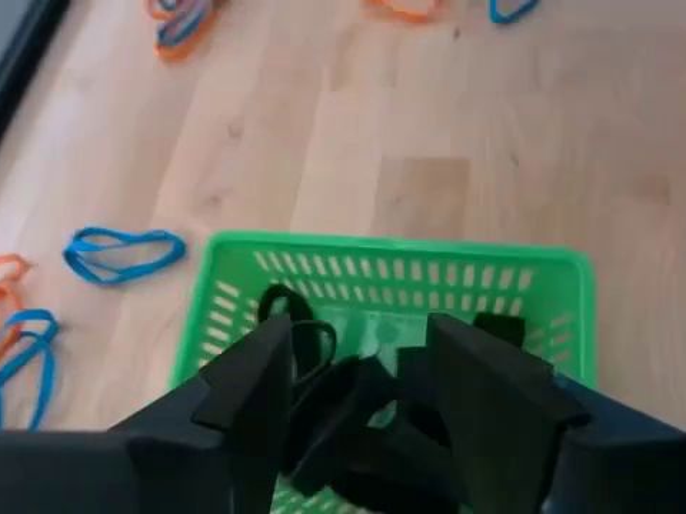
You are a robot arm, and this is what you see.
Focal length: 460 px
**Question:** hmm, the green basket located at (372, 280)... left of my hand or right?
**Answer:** right

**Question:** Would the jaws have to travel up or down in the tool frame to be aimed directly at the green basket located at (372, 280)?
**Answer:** down

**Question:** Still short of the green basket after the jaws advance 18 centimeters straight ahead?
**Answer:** no

